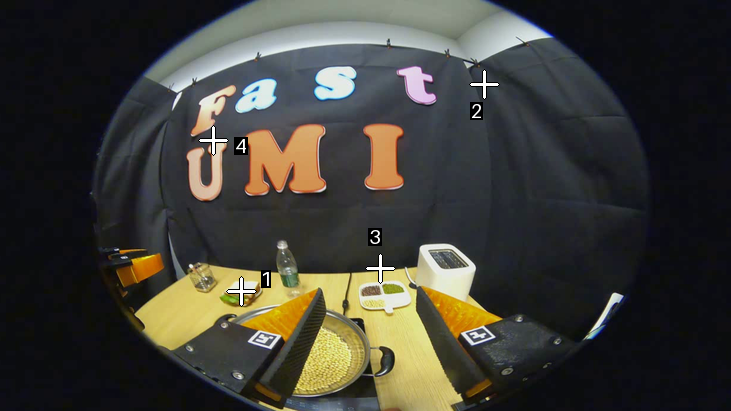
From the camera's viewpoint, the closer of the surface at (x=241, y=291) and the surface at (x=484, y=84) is the surface at (x=241, y=291).
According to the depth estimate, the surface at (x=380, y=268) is 80.9 cm from the camera.
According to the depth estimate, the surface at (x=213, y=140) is 64.1 cm from the camera.
